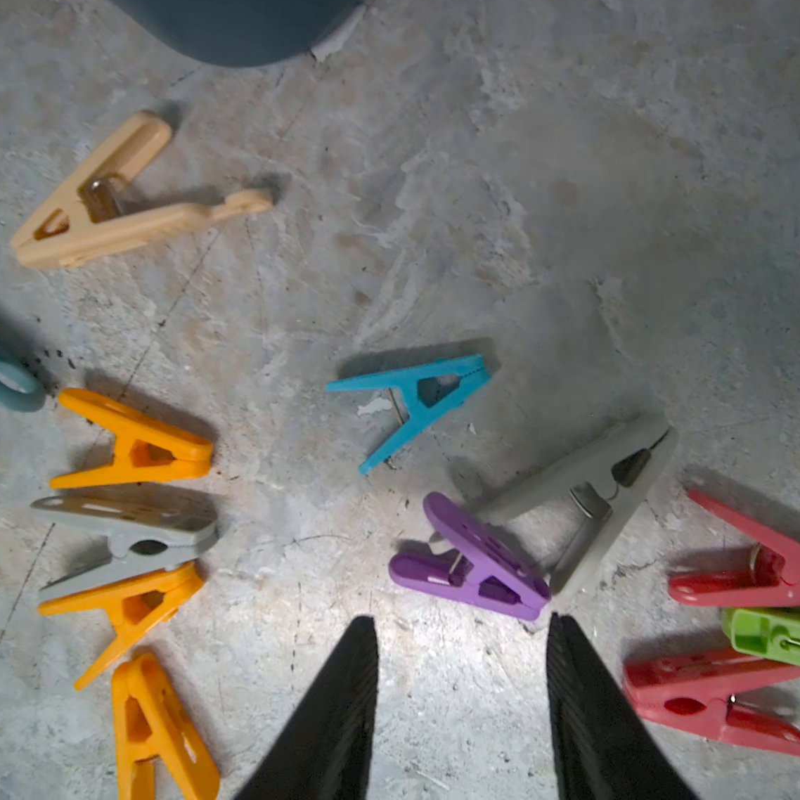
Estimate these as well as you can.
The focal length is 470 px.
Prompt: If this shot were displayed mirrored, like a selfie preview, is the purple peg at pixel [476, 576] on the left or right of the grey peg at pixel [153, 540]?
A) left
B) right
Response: A)

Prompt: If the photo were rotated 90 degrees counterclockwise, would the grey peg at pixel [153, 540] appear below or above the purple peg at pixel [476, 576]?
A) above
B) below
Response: B)

